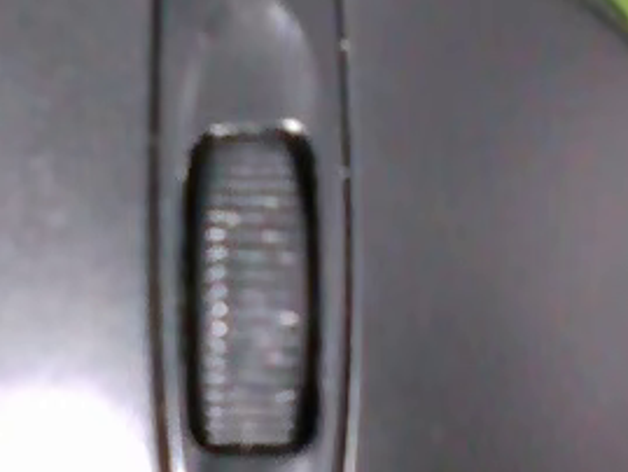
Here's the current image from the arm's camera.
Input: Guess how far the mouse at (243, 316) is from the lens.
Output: 3.5 in
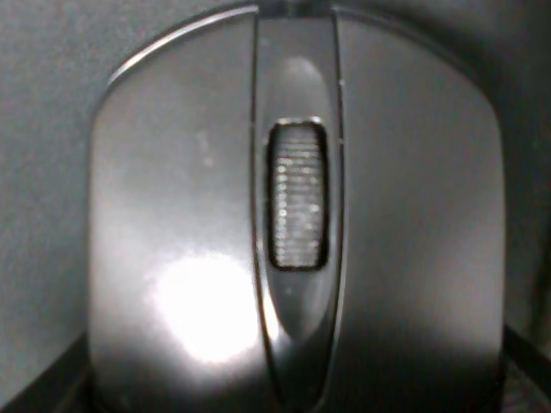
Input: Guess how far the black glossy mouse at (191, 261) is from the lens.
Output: 3.6 in
